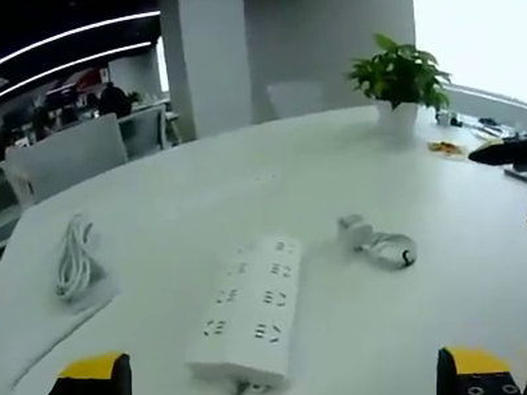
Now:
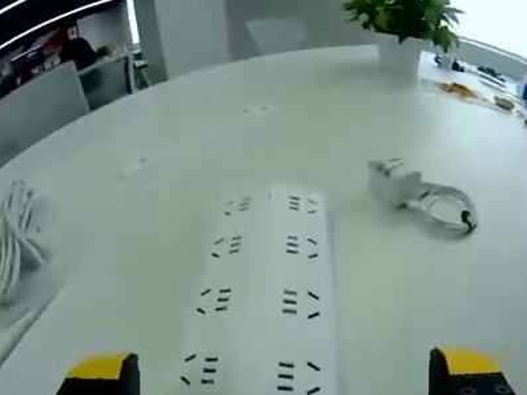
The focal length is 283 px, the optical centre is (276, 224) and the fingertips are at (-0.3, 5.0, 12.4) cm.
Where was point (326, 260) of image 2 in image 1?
[295, 285]
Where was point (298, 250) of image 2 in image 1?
[277, 274]
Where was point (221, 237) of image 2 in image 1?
[229, 272]
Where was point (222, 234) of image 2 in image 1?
[231, 270]
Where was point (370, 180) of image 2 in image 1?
[338, 231]
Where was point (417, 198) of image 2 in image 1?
[370, 243]
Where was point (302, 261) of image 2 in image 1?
[278, 284]
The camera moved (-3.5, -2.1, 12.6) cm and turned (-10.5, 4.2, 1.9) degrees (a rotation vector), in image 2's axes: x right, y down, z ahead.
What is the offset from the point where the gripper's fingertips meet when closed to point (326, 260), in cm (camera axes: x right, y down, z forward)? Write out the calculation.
Same point in image 1: (295, 285)
Lens distortion: small
Without the rotation = (295, 285) rotated by (10.5, -4.2, -1.9) degrees = (275, 232)
Disparity in x = 275 - 326 = -51 px
Pixels from centre = 275 - 276 = -1 px
Depth = (focal length * move right - pixels from centre * move ahead) / disparity = (283 * (-3.5) - (-1) * 12.6) / (-51) = (-990.5 - (-12.6)) / (-51) = -977.9 / (-51) = 19.2 cm
Right of the camera = (x - centre x) * depth / focal length = (326 - 276) * 19.2 / 283 = 3.4 cm
Down from the camera = (y - centre y) * depth / focal length = (260 - 224) * 19.2 / 283 = 2.4 cm
Offset = (right, down, depth) - fingertips = (3.4, 2.4, 19.2) - (-0.3, 5.0, 12.4) = (3.7, -2.6, 6.8) cm
Would the fingertips close on that exact spot? no
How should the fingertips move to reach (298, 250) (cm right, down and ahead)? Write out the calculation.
Same point in image 1: (277, 274)
Lens distortion: small
Without the rotation = (277, 274) rotated by (10.5, -4.2, -1.9) degrees = (257, 222)
Disparity in x = 257 - 298 = -41 px
Pixels from centre = 257 - 276 = -19 px
Depth = (focal length * move right - pixels from centre * move ahead) / disparity = (283 * (-3.5) - (-19) * 12.6) / (-41) = (-990.5 - (-239.4)) / (-41) = -751.1 / (-41) = 18.3 cm
Right of the camera = (x - centre x) * depth / focal length = (298 - 276) * 18.3 / 283 = 1.4 cm
Down from the camera = (y - centre y) * depth / focal length = (250 - 224) * 18.3 / 283 = 1.7 cm
Offset = (right, down, depth) - fingertips = (1.4, 1.7, 18.3) - (-0.3, 5.0, 12.4) = (1.7, -3.3, 5.9) cm
Would the fingertips close on that exact spot? no
